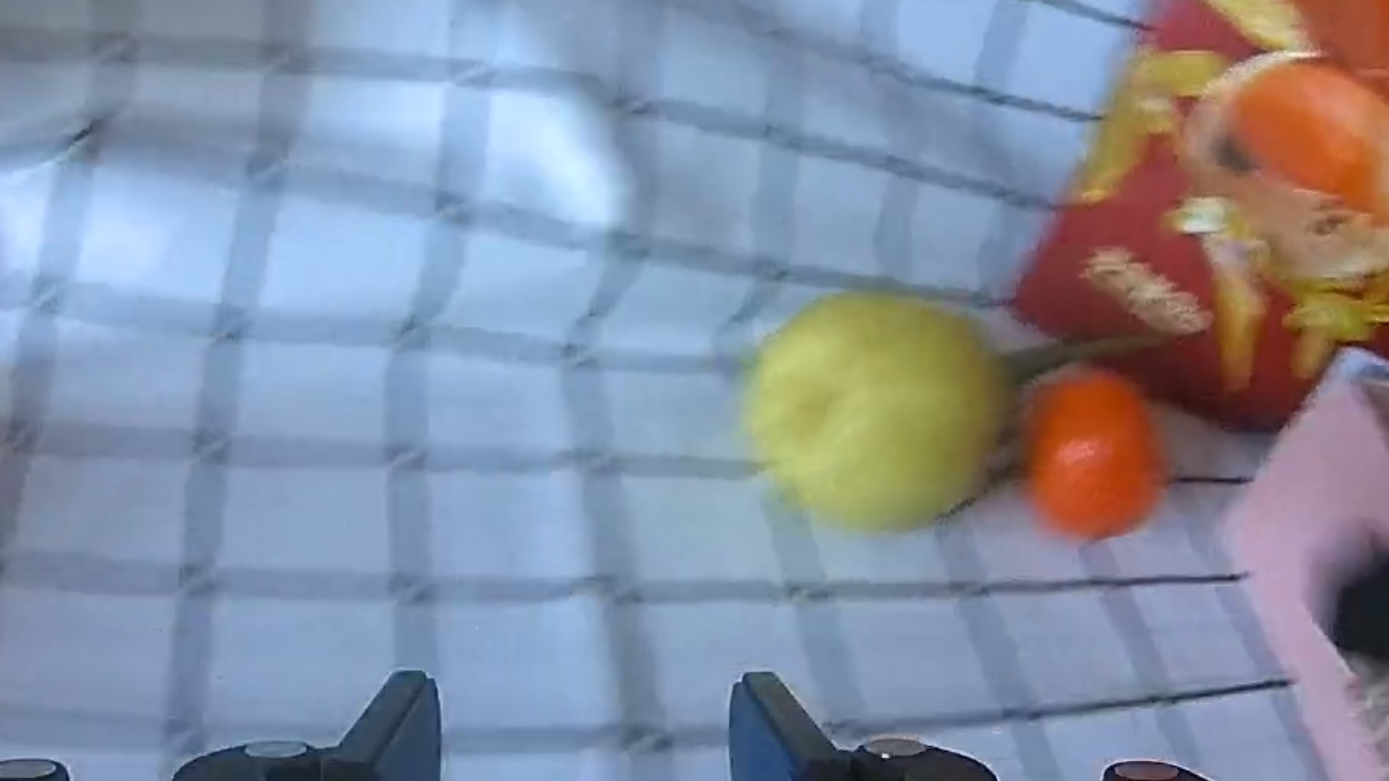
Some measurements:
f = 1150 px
Q1. To put a marker next to the small orange at [1095, 453] on the side farthest from the yellow lemon, should it go on the left or right of the small orange at [1095, 453] in the photo?
A1. Right

Q2. If this photo were rotated a quarter turn counterclockwise, would the yellow lemon end up above or below the small orange at [1095, 453]?
A2. Below

